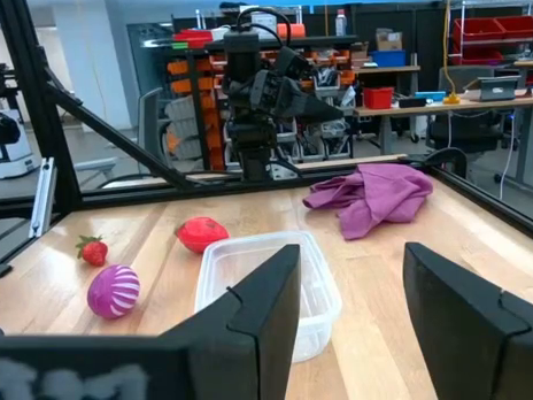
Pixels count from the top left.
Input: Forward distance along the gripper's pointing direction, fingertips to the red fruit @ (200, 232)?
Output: about 352 millimeters
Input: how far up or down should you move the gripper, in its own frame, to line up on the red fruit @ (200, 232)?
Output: 167 millimeters down
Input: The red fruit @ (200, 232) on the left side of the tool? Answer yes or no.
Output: yes
